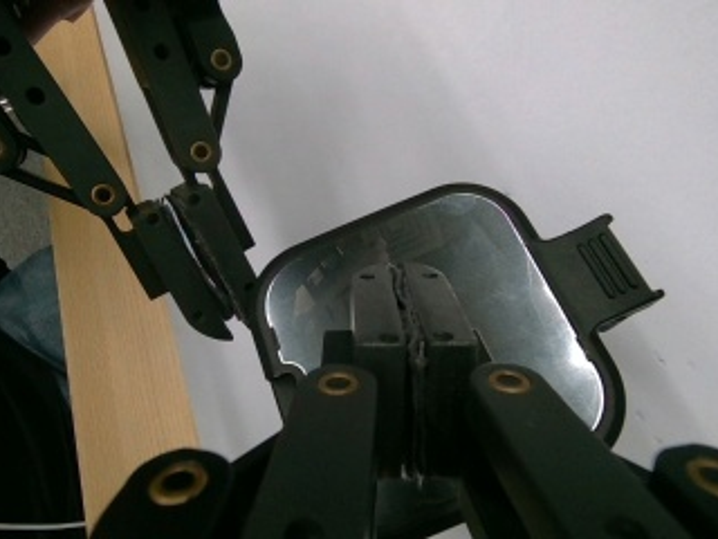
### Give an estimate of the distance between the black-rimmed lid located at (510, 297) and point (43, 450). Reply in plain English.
Roughly 24.7 centimeters in a straight line.

